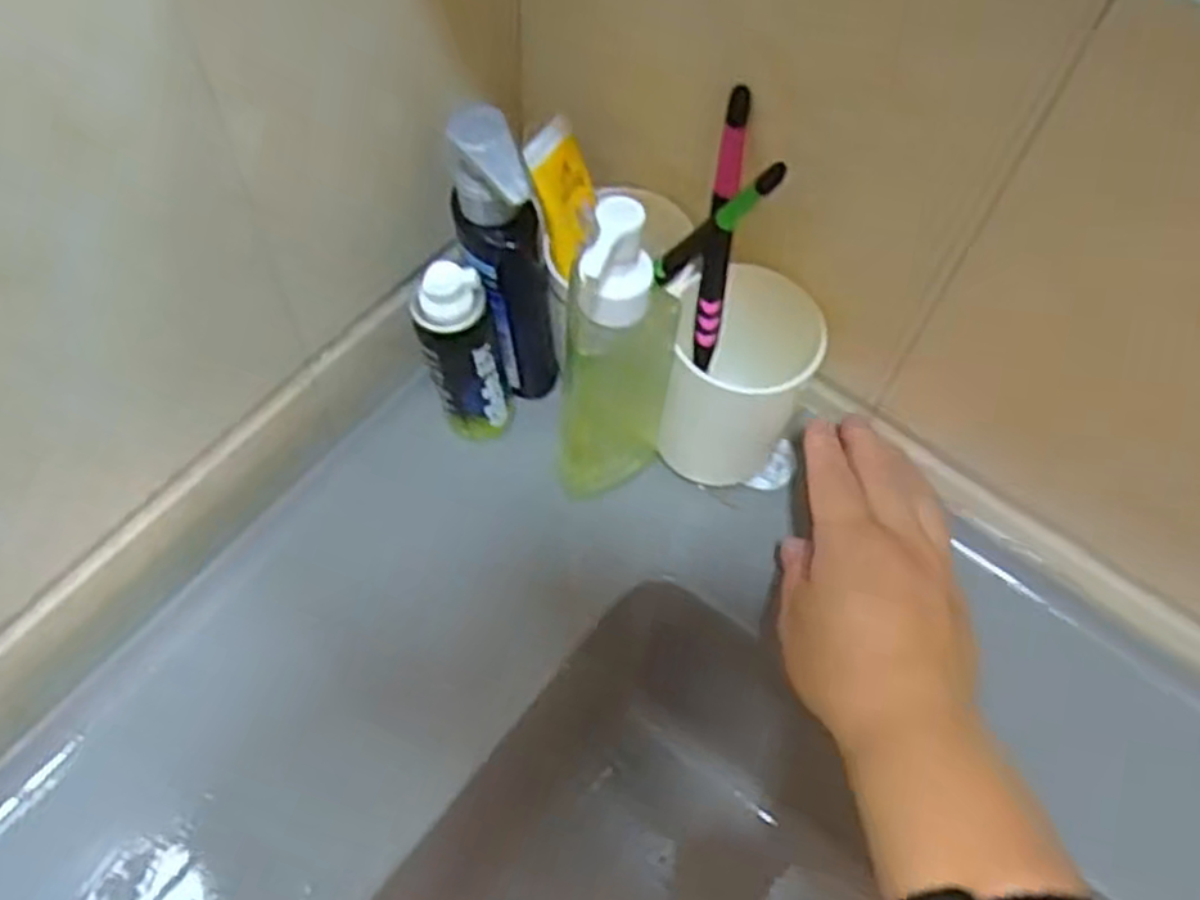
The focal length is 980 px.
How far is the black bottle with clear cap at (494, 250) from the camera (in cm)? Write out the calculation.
Opposite edges: (467, 106), (541, 399)
Real size ~ 12.8 cm
Size in the image = sqrt((541 - 467)**2 + (399 - 106)**2) = 302 px
Distance = focal length * real size / size in the image = 980 * 12.8 / 302 = 41.5 cm
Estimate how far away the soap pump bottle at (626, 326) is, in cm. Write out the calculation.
Opposite edges: (616, 192), (598, 493)
Real size ~ 12.6 cm
Size in the image = sqrt((616 - 598)**2 + (493 - 192)**2) = 302 px
Distance = focal length * real size / size in the image = 980 * 12.6 / 302 = 40.9 cm
